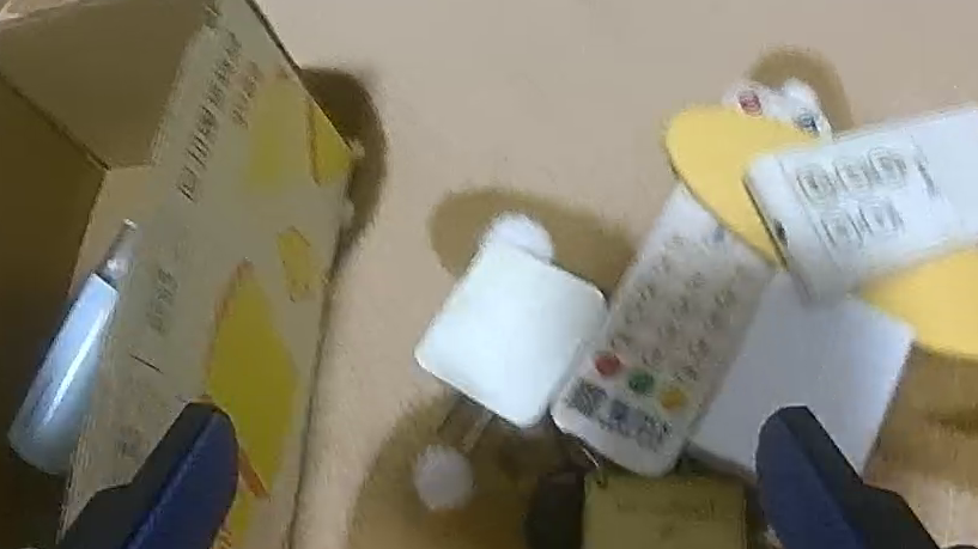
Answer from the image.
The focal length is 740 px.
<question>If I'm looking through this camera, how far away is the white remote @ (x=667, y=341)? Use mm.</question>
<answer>It's about 221 millimeters away.</answer>
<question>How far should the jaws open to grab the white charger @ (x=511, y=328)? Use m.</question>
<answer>Somewhere near 0.046 meters.</answer>
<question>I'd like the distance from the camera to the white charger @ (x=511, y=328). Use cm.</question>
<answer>Maybe 22.9 centimeters.</answer>
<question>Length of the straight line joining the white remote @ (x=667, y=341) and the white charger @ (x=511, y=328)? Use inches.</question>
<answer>~1.9 inches</answer>
